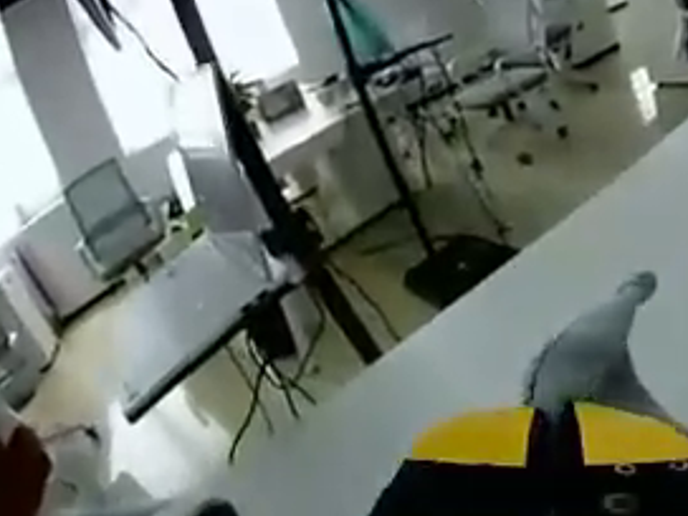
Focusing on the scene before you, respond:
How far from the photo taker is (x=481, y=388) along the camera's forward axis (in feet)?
1.601

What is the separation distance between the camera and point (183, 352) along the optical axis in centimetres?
59.1

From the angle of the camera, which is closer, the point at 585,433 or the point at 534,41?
the point at 585,433

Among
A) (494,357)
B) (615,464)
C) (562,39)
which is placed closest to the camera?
(615,464)

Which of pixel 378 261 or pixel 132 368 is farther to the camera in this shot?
pixel 378 261

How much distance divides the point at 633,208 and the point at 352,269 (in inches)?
84.41

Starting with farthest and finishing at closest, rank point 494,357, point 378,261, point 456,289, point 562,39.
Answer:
point 562,39 → point 378,261 → point 456,289 → point 494,357

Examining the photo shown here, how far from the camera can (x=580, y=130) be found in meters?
2.749

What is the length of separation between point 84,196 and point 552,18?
3.438 meters

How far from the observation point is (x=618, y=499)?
0.249 ft

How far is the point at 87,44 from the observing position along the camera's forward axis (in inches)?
158.42

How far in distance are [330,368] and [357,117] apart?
3.157 ft

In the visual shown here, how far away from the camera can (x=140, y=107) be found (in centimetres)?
430.0

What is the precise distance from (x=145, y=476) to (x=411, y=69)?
2.118m

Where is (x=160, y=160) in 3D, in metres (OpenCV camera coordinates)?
(-1.665, -0.761, 4.507)

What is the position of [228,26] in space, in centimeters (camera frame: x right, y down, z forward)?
(-109.8, -186.8, 423.9)

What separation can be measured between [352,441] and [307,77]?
14.323ft

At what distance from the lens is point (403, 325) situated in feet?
6.696

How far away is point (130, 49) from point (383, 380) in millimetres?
4450

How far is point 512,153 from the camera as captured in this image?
2926 millimetres

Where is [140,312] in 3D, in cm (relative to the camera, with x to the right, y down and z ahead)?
(-31.7, 9.0, 77.7)

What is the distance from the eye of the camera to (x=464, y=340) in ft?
1.845

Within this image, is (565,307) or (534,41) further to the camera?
(534,41)
